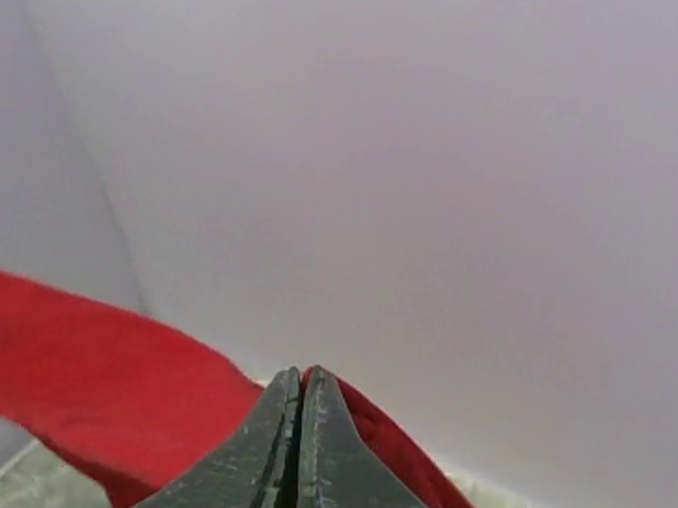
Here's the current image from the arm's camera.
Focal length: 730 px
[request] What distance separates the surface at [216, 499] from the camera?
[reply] approximately 8.1 centimeters
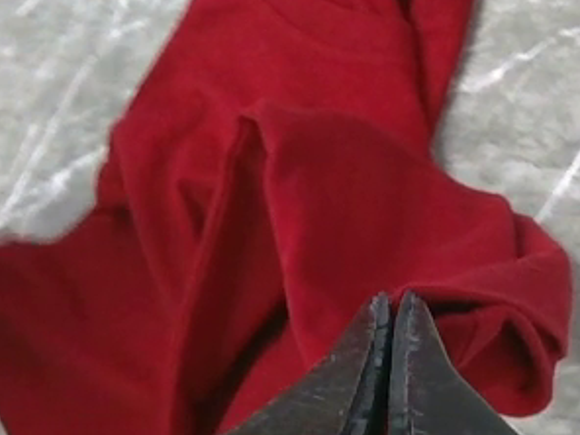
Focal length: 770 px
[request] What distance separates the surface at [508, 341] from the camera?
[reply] approximately 19.0 centimeters
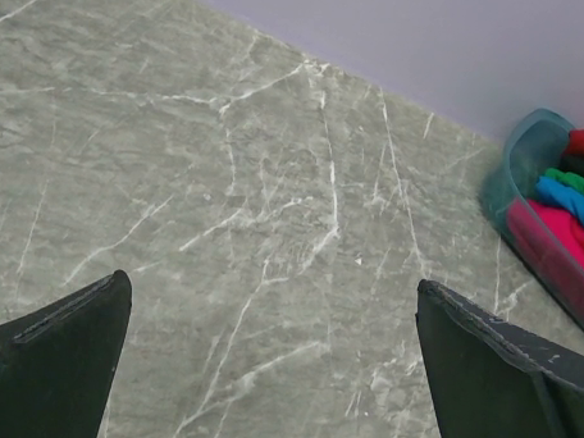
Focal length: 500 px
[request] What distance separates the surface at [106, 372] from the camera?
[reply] approximately 13.1 centimeters
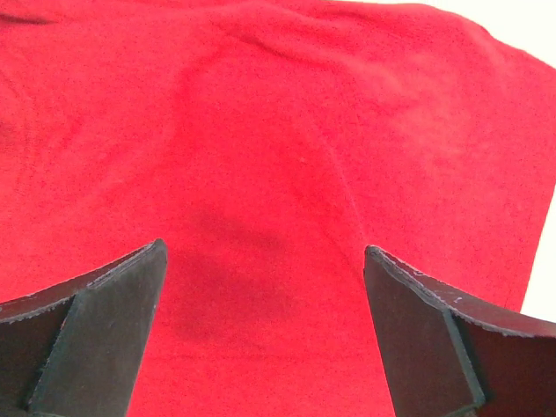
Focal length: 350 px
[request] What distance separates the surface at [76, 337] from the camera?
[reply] approximately 8.3 centimeters
